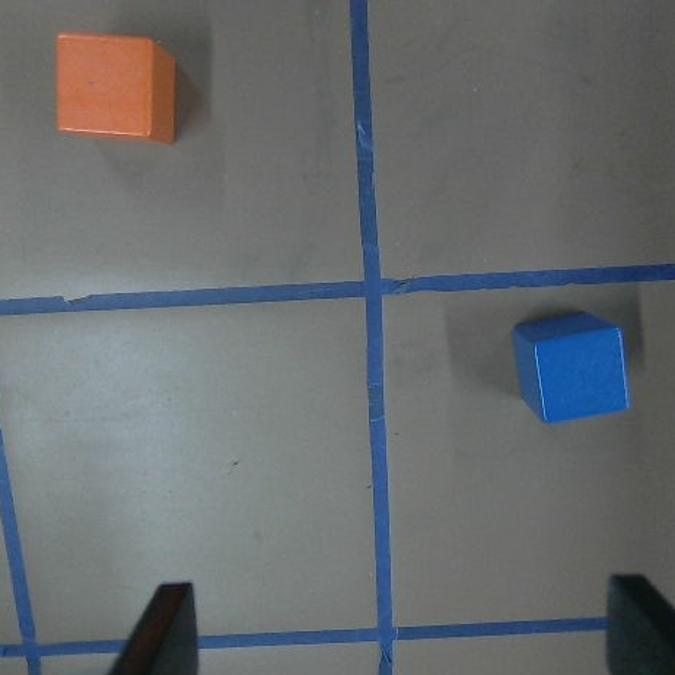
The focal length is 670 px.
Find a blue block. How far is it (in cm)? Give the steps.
Location: (569, 356)
Edge pixels: (519, 376), (624, 358)
Size in the image = √((624 - 519)² + (376 - 358)²) = 107 px
Real size ≈ 6.1 cm
Distance from the camera = focal length · real size / size in the image = 670 · 6.1 / 107 = 38.2 cm
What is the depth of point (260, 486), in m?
0.440
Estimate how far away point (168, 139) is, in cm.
38.3
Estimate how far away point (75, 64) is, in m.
0.343
